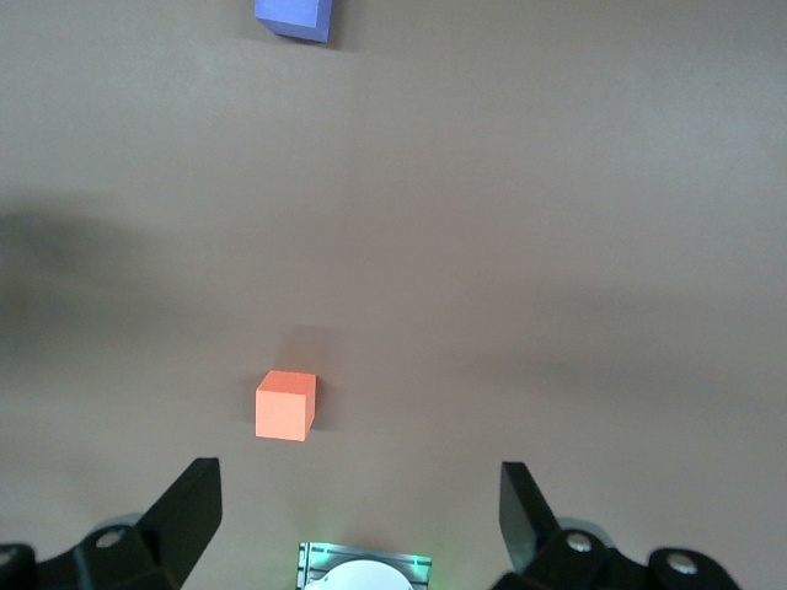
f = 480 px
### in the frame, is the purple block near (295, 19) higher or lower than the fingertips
higher

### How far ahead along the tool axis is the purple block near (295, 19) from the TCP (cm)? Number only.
31.7

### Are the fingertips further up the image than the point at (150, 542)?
yes

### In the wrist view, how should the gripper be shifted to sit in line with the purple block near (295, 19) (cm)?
left 8.1 and up 28.7

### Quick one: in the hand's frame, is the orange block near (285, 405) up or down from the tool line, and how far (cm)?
down 11.5

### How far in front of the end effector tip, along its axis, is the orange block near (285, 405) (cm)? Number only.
39.3

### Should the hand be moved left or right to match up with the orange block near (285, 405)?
left

